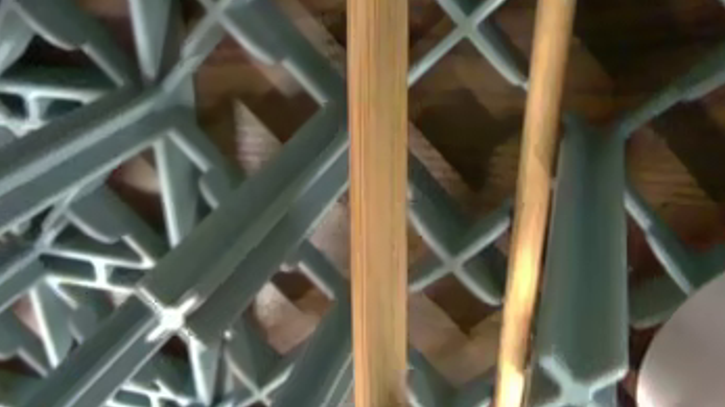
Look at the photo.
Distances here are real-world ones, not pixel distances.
Q: Say how far pixel (295, 168) is from pixel (531, 30). Reply in plain English.
A: About 57 mm, straight-line.
Q: Say how far pixel (195, 134) is from pixel (698, 391). Reply in plain English.
A: About 129 mm, straight-line.
Q: Say how far pixel (690, 291) is from pixel (235, 69). Reply in plain English.
A: About 118 mm, straight-line.
Q: Say the depth of pixel (558, 297). Reply in plain English.
A: 89 mm, roughly.
Q: camera distance: pixel (698, 391) less than pixel (235, 69)? Reply YES or NO.
A: YES.
Q: Pixel (690, 291) — depth? Reply in plain English.
A: Close to 141 mm.
Q: pixel (295, 168) further than 90 mm from cam
Reply YES or NO.
A: YES.
Q: Guess how far pixel (195, 134) is from the lens. Reply in plain English.
A: 175 mm from the camera.
